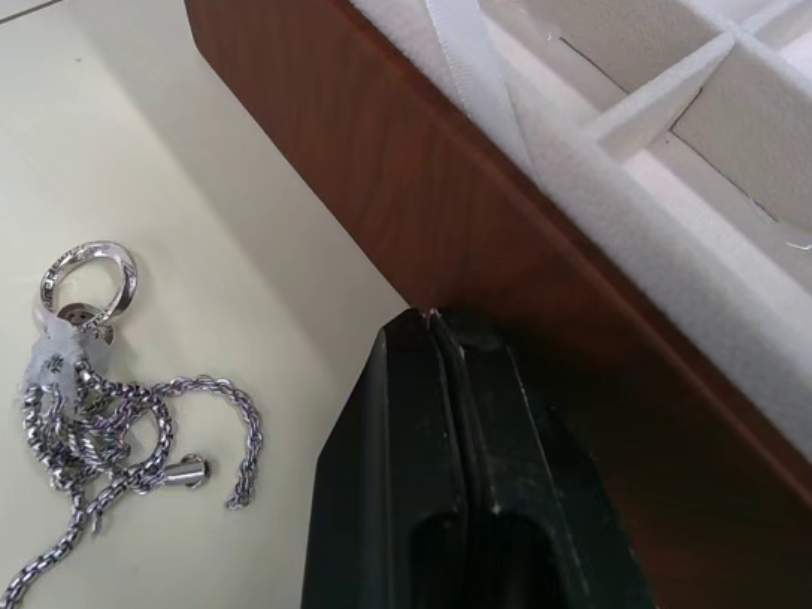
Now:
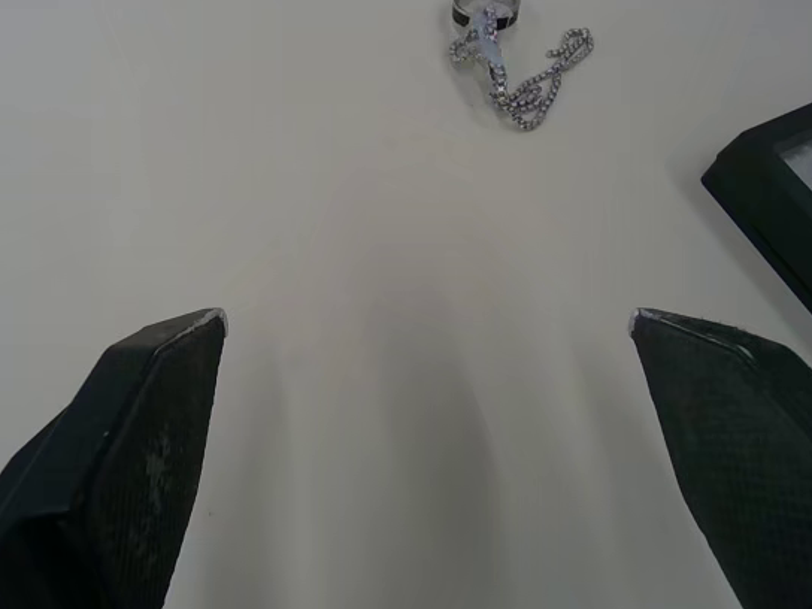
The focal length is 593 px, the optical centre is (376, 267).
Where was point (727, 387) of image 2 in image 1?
on the gripper
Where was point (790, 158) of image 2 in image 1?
out of view
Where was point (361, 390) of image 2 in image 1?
out of view
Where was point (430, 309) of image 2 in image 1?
out of view
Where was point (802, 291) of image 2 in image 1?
out of view
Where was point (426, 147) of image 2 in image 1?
out of view
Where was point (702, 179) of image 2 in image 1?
out of view
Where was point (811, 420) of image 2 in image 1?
on the gripper
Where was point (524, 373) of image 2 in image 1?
out of view
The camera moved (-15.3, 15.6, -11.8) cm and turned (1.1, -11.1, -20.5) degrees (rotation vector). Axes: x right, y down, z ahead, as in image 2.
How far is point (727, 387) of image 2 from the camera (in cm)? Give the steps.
In image 1: it moves with the camera, so can't triangulate
Depth ≈ 7.3 cm
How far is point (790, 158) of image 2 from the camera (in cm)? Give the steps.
In image 1: out of view, so can't triangulate
Depth ≈ 16.9 cm
